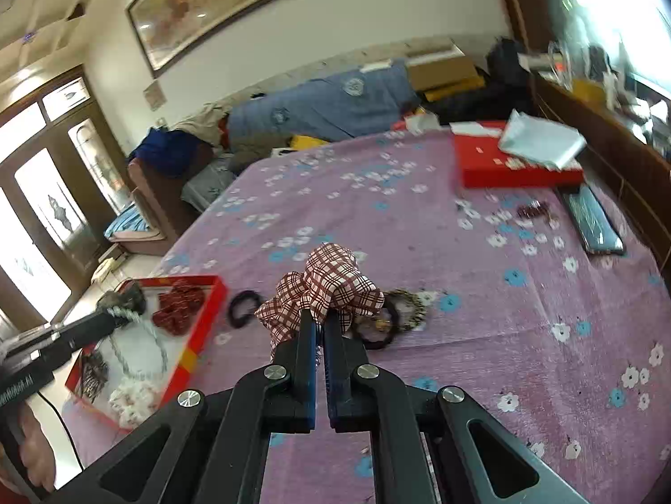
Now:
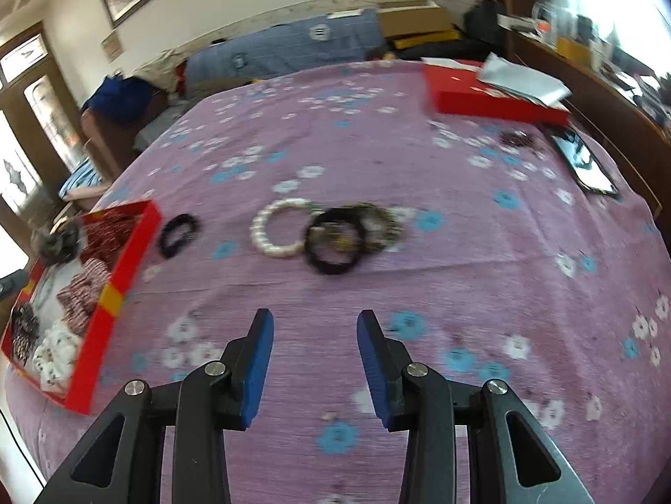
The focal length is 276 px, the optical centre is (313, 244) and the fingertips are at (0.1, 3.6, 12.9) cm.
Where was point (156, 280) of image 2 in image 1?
[227, 345]
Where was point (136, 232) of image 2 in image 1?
[207, 303]
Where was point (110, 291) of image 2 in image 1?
[186, 352]
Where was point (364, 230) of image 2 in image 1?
[397, 313]
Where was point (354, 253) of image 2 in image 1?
[388, 333]
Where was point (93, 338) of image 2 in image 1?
[172, 389]
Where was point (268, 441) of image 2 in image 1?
[319, 468]
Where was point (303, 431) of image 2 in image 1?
[345, 461]
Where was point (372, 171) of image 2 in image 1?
[405, 257]
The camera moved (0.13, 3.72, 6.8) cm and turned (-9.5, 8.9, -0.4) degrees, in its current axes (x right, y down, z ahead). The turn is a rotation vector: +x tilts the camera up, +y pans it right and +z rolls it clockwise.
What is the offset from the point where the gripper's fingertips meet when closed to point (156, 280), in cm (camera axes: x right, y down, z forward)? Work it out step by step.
In image 1: (227, 345)
Lens distortion: too large to triangulate
Depth ≈ 24.6 cm
Right of the camera ≈ -16.0 cm
Down from the camera ≈ 3.6 cm
From the fingertips = (right, down, depth) - fingertips = (-16.0, 3.6, 24.6) - (0.1, 3.6, 12.9) = (-16.1, 0.0, 11.7) cm
Between the fingers? no
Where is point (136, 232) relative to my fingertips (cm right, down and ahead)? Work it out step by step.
In image 1: (207, 303)
Lens distortion: too large to triangulate
Depth ≈ 26.6 cm
Right of the camera ≈ -20.1 cm
Down from the camera ≈ -1.5 cm
From the fingertips = (right, down, depth) - fingertips = (-20.1, -1.5, 26.6) - (0.1, 3.6, 12.9) = (-20.2, -5.1, 13.7) cm
Between the fingers? no
